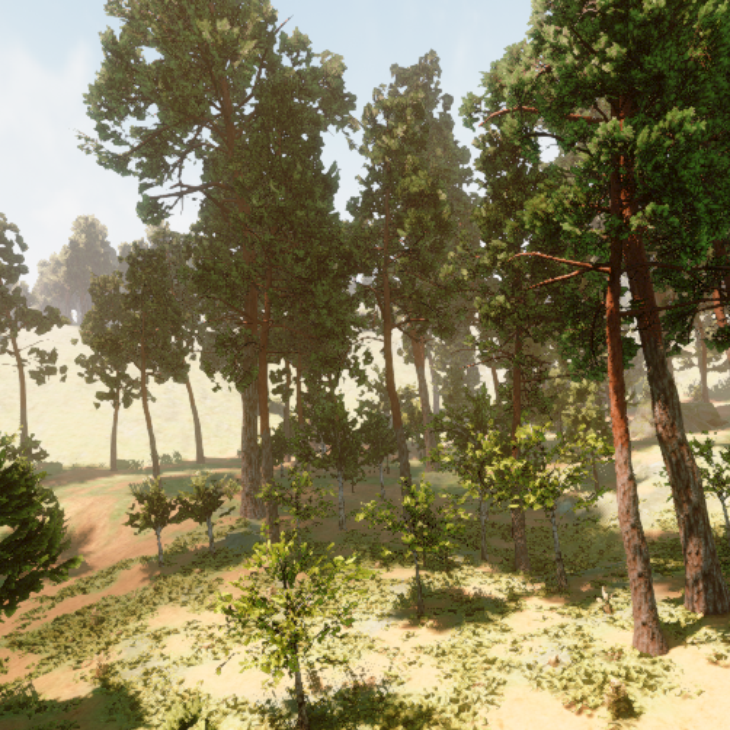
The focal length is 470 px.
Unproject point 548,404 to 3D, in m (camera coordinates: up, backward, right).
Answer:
(-2.45, -27.65, 11.09)

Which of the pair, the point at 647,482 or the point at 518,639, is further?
the point at 647,482

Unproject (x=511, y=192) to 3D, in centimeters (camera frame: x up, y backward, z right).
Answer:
(913, -2515, 782)

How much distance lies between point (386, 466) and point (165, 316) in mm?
28295

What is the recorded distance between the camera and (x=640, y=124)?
12684 millimetres

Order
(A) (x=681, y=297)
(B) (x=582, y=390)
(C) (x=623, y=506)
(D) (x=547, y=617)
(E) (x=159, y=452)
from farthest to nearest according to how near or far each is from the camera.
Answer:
(E) (x=159, y=452) > (B) (x=582, y=390) > (A) (x=681, y=297) > (D) (x=547, y=617) > (C) (x=623, y=506)

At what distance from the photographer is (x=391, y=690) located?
13.6 metres

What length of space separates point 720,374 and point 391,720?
9001 centimetres

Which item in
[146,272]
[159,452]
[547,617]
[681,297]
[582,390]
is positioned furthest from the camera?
[159,452]

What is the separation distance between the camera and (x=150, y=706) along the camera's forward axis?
14.2 m

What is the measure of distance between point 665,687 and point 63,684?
1912 cm

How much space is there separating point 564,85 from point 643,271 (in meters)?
6.92

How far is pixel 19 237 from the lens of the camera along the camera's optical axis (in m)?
58.5

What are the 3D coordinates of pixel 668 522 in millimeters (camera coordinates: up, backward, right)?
(-10023, -28554, 19222)

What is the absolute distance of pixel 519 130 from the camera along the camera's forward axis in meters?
14.6

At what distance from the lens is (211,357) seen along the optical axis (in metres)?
62.6

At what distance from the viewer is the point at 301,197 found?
30731mm

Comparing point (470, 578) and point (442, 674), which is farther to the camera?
point (470, 578)

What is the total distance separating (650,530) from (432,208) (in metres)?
25.8

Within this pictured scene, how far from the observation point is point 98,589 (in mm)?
27771

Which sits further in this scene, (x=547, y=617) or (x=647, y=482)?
(x=647, y=482)

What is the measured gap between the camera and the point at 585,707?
11311 millimetres

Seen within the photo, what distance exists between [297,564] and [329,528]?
2076 centimetres
